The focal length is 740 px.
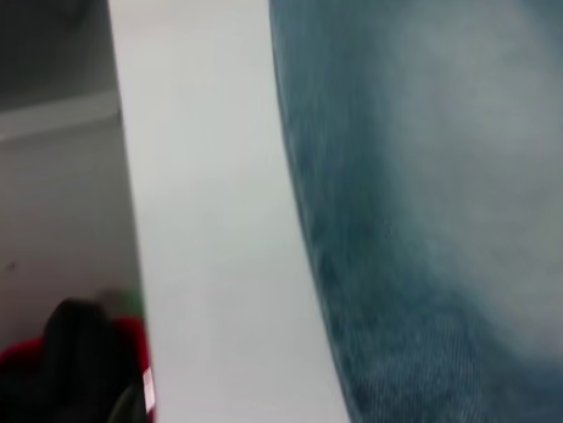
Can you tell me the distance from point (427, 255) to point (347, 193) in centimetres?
4.5

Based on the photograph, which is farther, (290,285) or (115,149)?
(115,149)

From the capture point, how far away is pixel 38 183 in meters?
0.730

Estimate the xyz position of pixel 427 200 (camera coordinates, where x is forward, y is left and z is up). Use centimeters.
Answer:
(30.6, -6.0, 0.4)

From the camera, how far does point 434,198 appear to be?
0.307m

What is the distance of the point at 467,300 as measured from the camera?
0.274 meters

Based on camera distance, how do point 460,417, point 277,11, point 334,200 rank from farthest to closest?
point 277,11 → point 334,200 → point 460,417

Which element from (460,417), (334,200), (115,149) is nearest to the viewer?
(460,417)

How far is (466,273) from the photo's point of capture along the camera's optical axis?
0.924 ft

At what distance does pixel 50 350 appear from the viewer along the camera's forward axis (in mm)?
699

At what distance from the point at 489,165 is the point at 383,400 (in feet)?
0.380

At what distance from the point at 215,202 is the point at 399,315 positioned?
3.79 inches

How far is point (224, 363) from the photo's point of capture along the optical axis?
0.272 m

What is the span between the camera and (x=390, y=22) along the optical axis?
1.236 feet

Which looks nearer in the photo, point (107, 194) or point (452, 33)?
point (452, 33)

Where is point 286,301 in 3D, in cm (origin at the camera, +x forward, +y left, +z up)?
(28.5, -0.2, -3.5)

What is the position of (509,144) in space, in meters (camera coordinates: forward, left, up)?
(0.319, -0.097, 0.028)

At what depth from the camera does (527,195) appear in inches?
11.86

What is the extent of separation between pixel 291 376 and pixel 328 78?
6.16 inches

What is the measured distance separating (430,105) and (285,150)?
69 millimetres

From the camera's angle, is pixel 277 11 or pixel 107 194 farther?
pixel 107 194

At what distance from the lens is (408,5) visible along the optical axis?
382mm

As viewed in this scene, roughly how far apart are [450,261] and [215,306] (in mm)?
93
